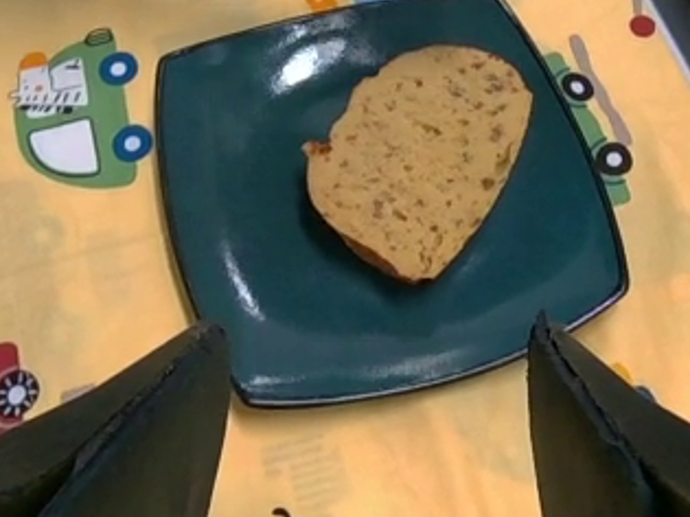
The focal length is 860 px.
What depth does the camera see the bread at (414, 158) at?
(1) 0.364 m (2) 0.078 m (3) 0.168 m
(1) 0.364 m
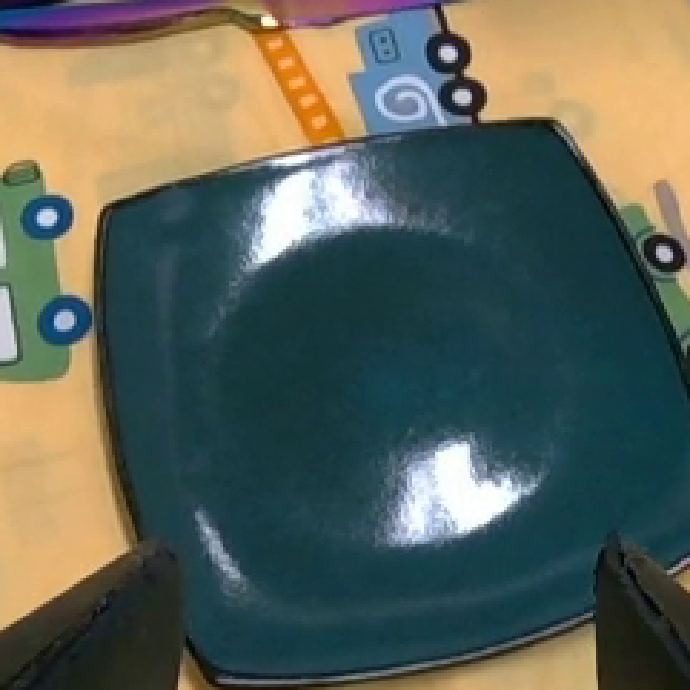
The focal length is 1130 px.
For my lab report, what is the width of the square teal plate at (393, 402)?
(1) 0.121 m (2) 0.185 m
(2) 0.185 m
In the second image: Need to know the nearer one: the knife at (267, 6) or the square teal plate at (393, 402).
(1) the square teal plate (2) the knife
(1) the square teal plate
